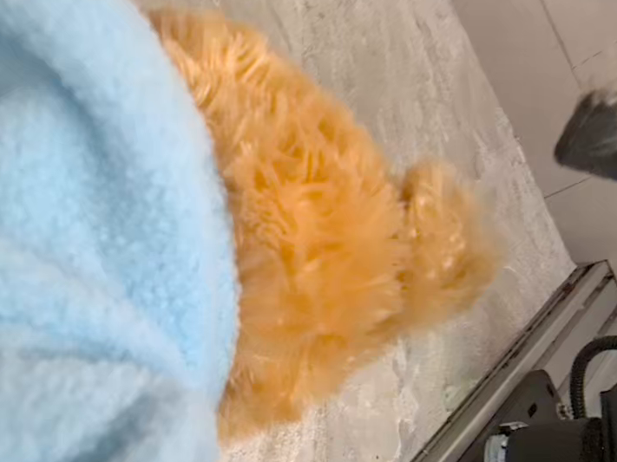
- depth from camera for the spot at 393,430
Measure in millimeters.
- That's 380 mm.
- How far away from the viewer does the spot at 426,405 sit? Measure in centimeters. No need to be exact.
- 41 cm.
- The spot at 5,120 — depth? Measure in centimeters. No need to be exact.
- 7 cm or so.
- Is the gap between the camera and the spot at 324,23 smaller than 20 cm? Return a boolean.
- false
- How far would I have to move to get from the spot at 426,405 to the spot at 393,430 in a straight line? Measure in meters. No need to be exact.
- Straight line: 0.04 m.
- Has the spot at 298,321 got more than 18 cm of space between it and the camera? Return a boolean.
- false
